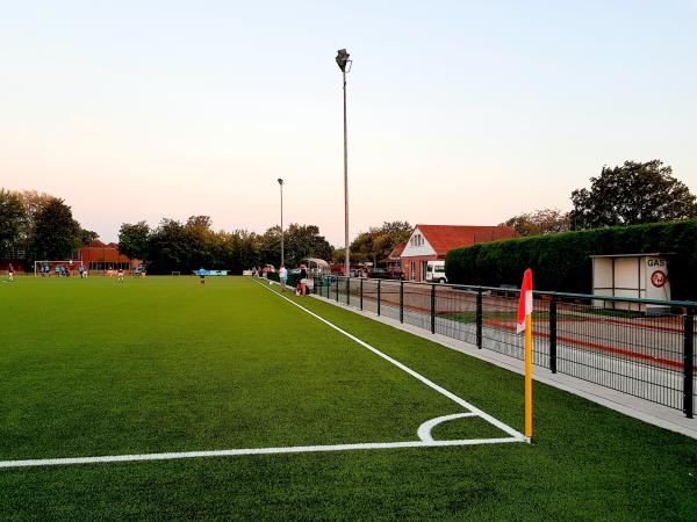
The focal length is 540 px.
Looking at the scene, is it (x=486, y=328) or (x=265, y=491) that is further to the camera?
(x=486, y=328)

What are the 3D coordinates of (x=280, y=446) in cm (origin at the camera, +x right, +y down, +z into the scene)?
(-61, 166, 482)

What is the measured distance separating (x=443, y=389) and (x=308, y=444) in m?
2.82

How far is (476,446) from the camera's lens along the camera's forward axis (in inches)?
190

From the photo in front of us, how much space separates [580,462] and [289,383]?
4.09 metres

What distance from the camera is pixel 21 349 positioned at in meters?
10.5

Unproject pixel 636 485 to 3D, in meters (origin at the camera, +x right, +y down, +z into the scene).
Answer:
(2.10, 1.64, 3.94)

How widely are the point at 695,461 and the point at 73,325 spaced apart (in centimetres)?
1485

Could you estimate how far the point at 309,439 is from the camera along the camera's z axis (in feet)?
16.5

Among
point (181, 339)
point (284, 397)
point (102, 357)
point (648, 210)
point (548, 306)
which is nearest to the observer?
point (284, 397)

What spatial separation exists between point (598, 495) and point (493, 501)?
77cm

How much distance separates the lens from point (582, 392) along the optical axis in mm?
6820

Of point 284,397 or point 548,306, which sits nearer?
point 284,397

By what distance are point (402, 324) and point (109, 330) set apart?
308 inches

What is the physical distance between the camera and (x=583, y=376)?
24.8ft

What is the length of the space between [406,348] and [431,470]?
654cm

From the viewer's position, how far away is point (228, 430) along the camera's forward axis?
209 inches

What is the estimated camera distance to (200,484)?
3.96 m

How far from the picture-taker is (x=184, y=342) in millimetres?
11656

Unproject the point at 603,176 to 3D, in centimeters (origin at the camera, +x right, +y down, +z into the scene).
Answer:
(3046, -1006, 6444)

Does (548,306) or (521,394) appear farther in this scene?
(548,306)

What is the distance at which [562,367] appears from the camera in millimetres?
8102

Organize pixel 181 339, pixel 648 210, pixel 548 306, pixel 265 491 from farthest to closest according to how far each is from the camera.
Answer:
1. pixel 648 210
2. pixel 181 339
3. pixel 548 306
4. pixel 265 491
